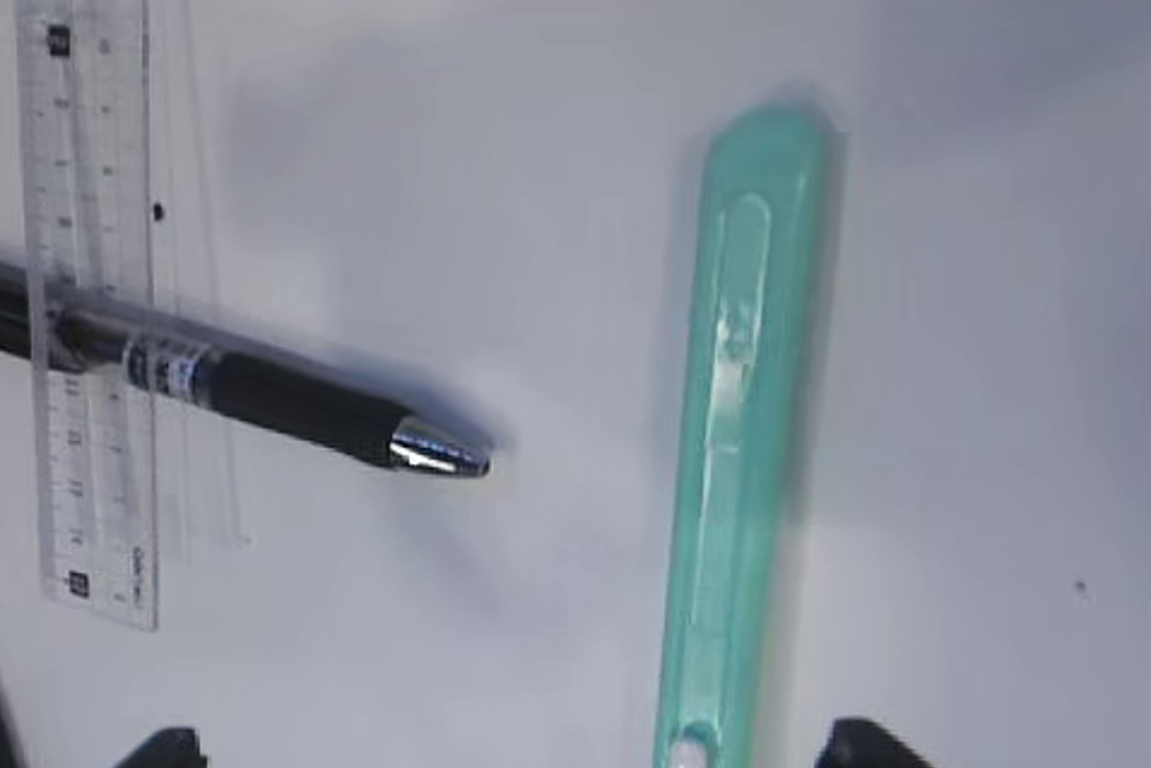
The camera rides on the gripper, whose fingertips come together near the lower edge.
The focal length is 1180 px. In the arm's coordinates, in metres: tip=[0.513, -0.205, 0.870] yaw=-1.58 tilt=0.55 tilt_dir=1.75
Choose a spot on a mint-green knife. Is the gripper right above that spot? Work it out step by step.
Mint-green knife: pixel (740, 475)
Where the gripper would land: (736, 481)
Gap right in the picture ≈ 0.000 m
Gap up in the picture ≈ 0.001 m
Picture right, in the arm's axes = (cos(yaw), sin(yaw)) = (cos(-1.58), sin(-1.58)) = (-0.009, -1.000)
Picture up, in the arm's axes = (-sin(yaw), cos(yaw)) = (1.000, -0.009)
Move = gap right × picture right + gap up × picture up = 0.000 × (-0.009, -1.000) + 0.001 × (1.000, -0.009) = (0.001, 0.000) m
Goal = tip + move = (0.513, -0.205) + (0.001, 0.000) = (0.514, -0.205) m
Length of the move = √(0.001² + 0.000²) = 0.001 m
Lined up (within 0.02 m)? 0.001 < 0.02, so yes
